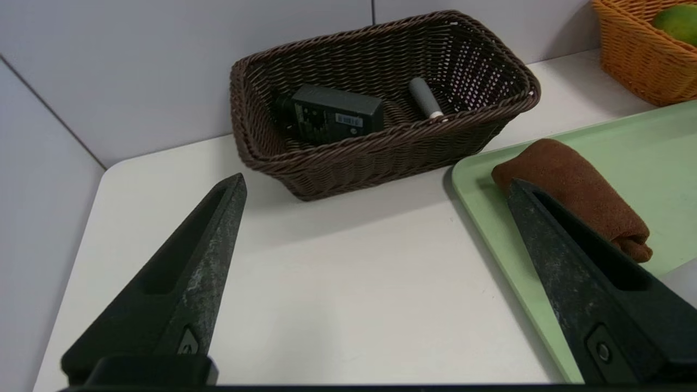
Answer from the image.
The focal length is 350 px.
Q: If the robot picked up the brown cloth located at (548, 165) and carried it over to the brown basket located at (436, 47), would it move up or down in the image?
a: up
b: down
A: a
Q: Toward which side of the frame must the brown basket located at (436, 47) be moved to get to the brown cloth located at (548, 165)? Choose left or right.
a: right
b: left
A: a
